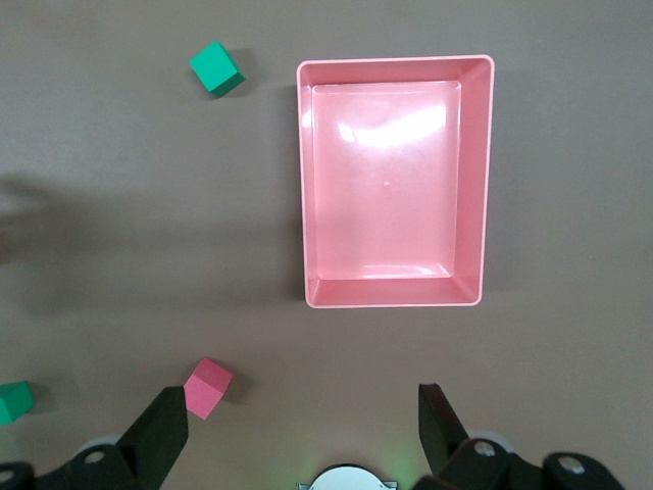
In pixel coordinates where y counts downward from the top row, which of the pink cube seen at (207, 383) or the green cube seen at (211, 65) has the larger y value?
The pink cube

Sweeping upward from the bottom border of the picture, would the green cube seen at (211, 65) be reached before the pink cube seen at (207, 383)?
No

